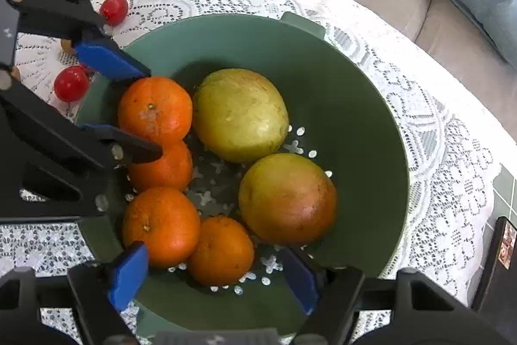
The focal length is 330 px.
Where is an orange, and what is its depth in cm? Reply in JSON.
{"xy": [161, 218], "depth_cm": 17.6}
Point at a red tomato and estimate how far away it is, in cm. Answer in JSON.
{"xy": [72, 83], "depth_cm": 23.8}
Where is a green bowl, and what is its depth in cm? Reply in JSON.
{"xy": [351, 130], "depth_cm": 21.2}
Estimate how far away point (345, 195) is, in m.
0.218
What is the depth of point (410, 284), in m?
0.074
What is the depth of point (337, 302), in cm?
7.3
